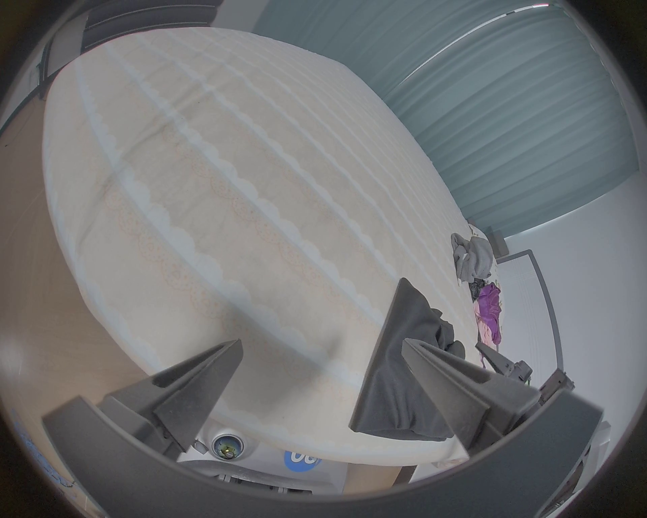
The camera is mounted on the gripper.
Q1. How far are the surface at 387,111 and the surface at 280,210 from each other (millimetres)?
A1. 1053 millimetres

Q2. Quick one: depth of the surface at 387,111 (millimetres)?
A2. 756 millimetres

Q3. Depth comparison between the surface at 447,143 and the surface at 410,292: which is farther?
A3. the surface at 447,143

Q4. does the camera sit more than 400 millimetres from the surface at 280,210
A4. no

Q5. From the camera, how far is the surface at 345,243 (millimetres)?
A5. 206 millimetres

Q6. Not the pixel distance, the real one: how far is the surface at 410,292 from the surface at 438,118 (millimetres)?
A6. 1573 millimetres

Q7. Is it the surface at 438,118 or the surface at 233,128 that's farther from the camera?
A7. the surface at 438,118

